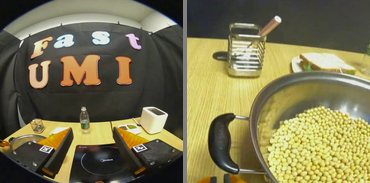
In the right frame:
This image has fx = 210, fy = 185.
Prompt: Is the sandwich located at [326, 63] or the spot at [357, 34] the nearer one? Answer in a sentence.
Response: Of the two, the sandwich located at [326, 63] and the spot at [357, 34], the one nearest the camera is the sandwich located at [326, 63].

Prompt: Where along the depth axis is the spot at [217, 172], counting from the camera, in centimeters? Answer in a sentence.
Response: The spot at [217, 172] appears at a camera distance of 20.5 centimeters.

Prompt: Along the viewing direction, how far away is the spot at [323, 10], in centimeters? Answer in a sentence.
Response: The z-distance from the camera to the spot at [323, 10] is 69.1 centimeters.

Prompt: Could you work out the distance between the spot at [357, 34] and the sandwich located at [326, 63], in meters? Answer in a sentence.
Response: In the real scene, the spot at [357, 34] and the sandwich located at [326, 63] are separated by 0.416 meters, point to point.

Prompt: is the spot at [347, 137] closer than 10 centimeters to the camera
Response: No

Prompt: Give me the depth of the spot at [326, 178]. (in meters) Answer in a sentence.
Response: The camera is separated from the spot at [326, 178] by 0.217 meters.

